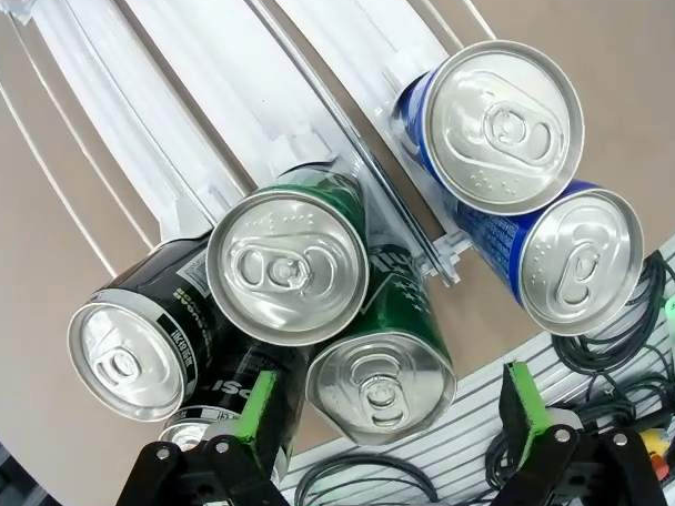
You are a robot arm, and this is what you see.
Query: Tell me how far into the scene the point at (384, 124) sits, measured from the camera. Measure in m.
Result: 0.233 metres.
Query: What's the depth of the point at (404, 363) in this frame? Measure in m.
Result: 0.130 metres.
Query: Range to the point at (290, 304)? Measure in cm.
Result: 12.3 centimetres.
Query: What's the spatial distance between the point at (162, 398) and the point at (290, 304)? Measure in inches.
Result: 2.5 inches.
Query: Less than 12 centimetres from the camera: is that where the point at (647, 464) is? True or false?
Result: True.
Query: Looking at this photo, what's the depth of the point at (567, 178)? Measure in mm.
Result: 106 millimetres.
